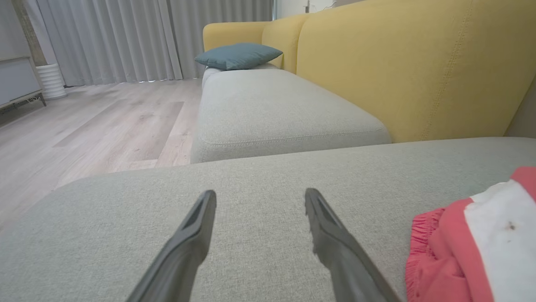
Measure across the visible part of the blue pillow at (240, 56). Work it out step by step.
Actual size ≈ 66.7 cm
Opposite edges: (194, 59), (282, 54)
Size in pixels = √((282 − 194)² + (59 − 54)²) = 88 px
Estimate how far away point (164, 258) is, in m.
0.07
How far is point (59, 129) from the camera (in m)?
1.65
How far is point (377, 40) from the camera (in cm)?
70.6
